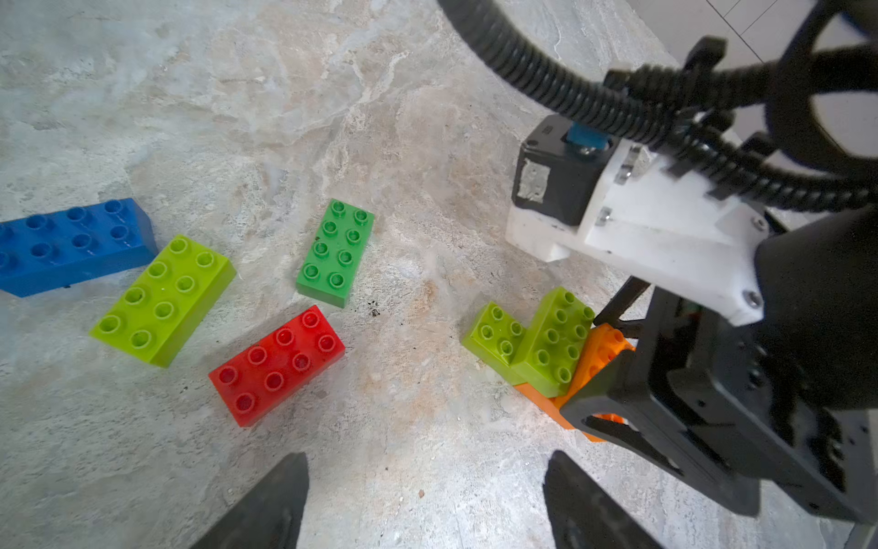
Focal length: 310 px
Judging by the photo, is the green brick located at (160, 311) more to the left or more to the right than the lime brick located at (550, 349)?

left

Is the lime brick located at (550, 349) broader than 0.66 in? (Y/N)

Y

Would a person carrying the block located at (62, 248) over to the lime brick located at (550, 349) have to move it toward the right or the left side of the photo?

right

The lime brick located at (550, 349) doesn't move. Which direction in the frame, up or down, does the block located at (62, 248) have to travel to reach it?

down

